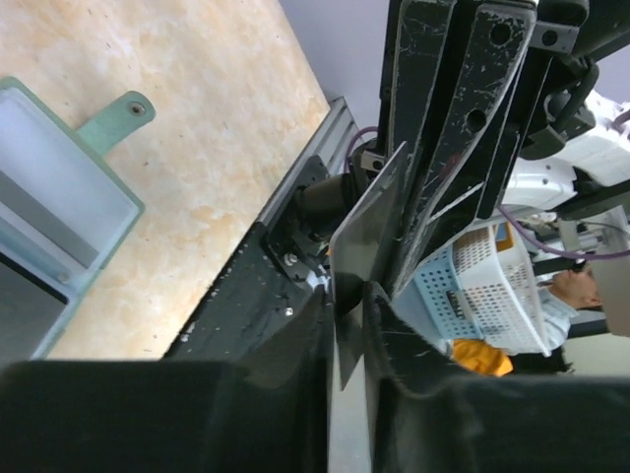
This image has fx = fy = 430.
In camera coordinates, the spot at <53, 245> has a depth of 9 in.
Relative to the camera, the spot at <46, 339> sits at a depth of 9 in.
The photo places the spot at <584, 237> at a depth of 35 in.
From the look of it, the spot at <324, 70> is 27 in from the camera.
Between the spot at <412, 287> and the spot at <40, 252>, the one closer to the camera is the spot at <40, 252>.
The z-distance from the camera to the spot at <533, 418> is 1 in.
